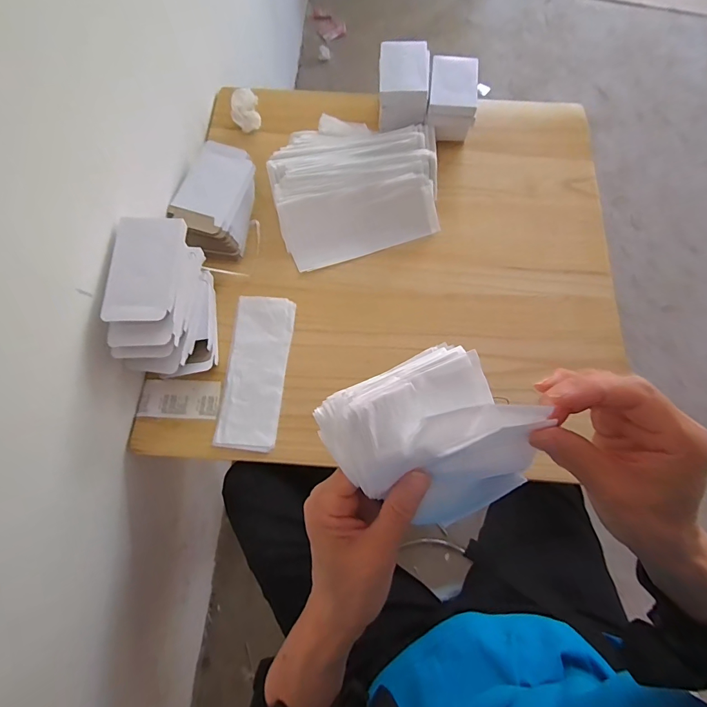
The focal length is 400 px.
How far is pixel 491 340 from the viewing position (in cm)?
64.5

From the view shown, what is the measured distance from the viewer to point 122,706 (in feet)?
2.061

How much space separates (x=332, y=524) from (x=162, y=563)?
24.66 inches

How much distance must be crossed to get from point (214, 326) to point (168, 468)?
28.1 cm

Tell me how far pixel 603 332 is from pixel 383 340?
1.142 feet

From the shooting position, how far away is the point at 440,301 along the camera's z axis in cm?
67.7

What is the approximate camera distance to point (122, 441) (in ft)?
1.892

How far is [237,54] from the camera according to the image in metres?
0.980

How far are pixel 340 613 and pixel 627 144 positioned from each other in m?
1.584

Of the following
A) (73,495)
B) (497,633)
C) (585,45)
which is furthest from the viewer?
(585,45)

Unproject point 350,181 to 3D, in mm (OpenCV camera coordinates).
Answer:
(-5, -290, 670)

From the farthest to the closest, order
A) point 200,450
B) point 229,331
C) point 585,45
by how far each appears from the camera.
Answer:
point 585,45, point 229,331, point 200,450

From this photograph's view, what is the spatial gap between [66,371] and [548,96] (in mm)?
1606

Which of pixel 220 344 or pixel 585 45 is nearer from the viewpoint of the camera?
pixel 220 344

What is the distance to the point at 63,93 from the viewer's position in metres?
0.450

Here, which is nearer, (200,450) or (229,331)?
(200,450)

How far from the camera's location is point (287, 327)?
650 mm

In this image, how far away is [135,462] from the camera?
2.006 feet

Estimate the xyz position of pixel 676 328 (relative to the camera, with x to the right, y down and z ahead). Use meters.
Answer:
(0.905, -0.071, 1.114)

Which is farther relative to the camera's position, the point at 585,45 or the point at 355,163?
the point at 585,45

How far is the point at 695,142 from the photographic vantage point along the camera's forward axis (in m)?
1.279

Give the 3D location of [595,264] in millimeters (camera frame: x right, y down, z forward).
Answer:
(405, -149, 667)
